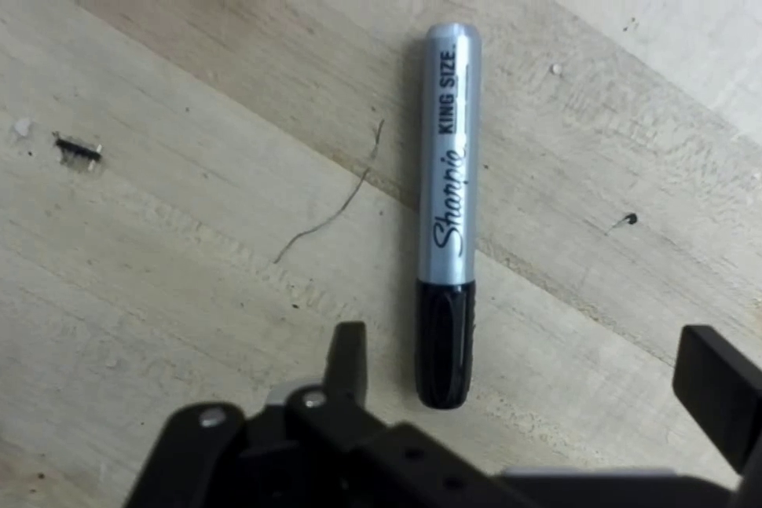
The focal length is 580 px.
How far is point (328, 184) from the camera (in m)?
0.22
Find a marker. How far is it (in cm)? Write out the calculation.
Position in the image: (448, 212)
Endpoints: (419, 215), (473, 217)
Size in pixels = sqrt((473 - 419)**2 + (217 - 215)**2) = 54 px
True size ~ 1.9 cm
Distance = focal length * true size / size in pixels = 580 * 1.9 / 54 = 20.4 cm
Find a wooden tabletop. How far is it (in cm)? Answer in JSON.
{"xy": [168, 259], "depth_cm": 22.2}
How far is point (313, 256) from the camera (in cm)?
22.4
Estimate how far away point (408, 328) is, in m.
0.23
